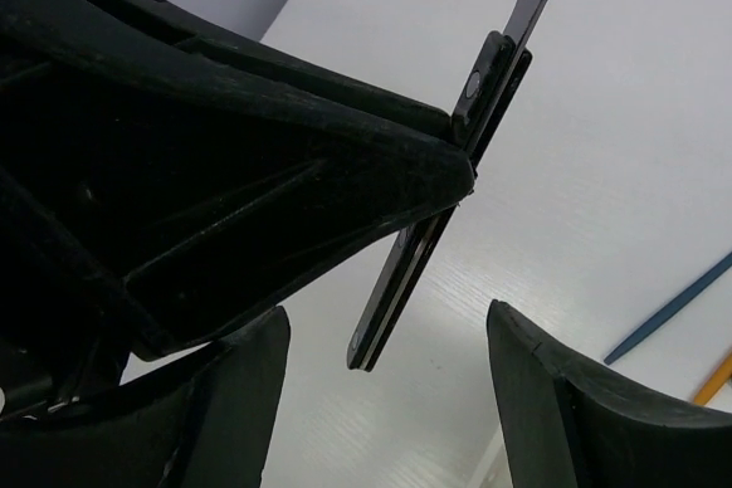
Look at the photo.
Assuming the gripper does not move, does the silver knife located at (504, 58) need to slide leftward to line up with it? True or false? -> true
With a forward move of 1cm, do the fingertips end up short of where they'd be level with the silver knife located at (504, 58)? True or false? -> true
